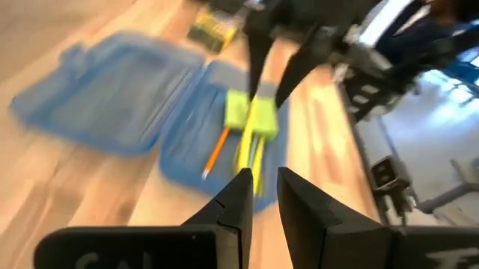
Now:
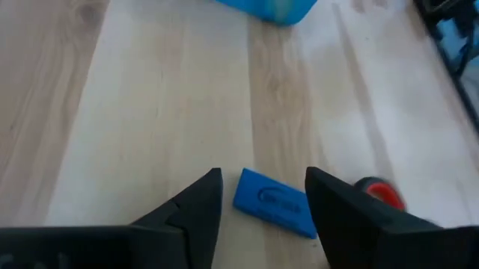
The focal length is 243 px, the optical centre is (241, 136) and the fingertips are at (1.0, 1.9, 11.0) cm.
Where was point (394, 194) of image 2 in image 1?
out of view
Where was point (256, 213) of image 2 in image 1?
out of view
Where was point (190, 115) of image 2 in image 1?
out of view
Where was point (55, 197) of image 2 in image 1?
out of view
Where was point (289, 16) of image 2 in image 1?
[262, 199]
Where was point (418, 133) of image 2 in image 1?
out of view
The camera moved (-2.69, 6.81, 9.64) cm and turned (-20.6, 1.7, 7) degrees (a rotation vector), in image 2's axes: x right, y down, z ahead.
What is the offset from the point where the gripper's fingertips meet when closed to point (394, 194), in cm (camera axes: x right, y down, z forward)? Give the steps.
In image 1: out of view, so can't triangulate
Depth by eye ≈ 15.0 cm
Right of the camera = (x - centre x) · depth / focal length = (394 - 241) · 15.0 / 243 = 9.4 cm
Down from the camera = (y - centre y) · depth / focal length = (194 - 136) · 15.0 / 243 = 3.6 cm
Offset = (right, down, depth) - fingertips = (9.4, 3.6, 15.0) - (1.0, 1.9, 11.0) = (8.4, 1.7, 4.0) cm
Between the fingers? no
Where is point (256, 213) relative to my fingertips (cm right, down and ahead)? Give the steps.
In image 1: out of view, so can't triangulate
Depth by eye ≈ 12.0 cm
Right of the camera = (x - centre x) · depth / focal length = (256 - 241) · 12.0 / 243 = 0.7 cm
Down from the camera = (y - centre y) · depth / focal length = (213 - 136) · 12.0 / 243 = 3.8 cm
Offset = (right, down, depth) - fingertips = (0.7, 3.8, 12.0) - (1.0, 1.9, 11.0) = (-0.3, 1.9, 1.0) cm
Between the fingers? no
